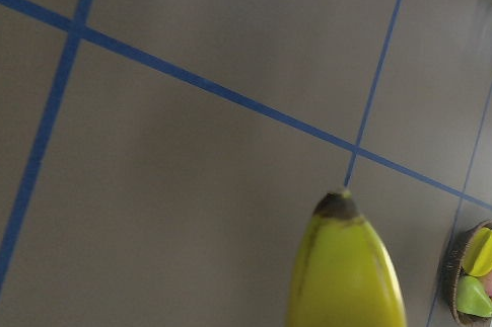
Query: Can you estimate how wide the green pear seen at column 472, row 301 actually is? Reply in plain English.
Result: Looks like 6.7 centimeters.
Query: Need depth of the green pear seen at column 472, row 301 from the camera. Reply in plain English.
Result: Roughly 96.5 centimeters from the viewpoint.
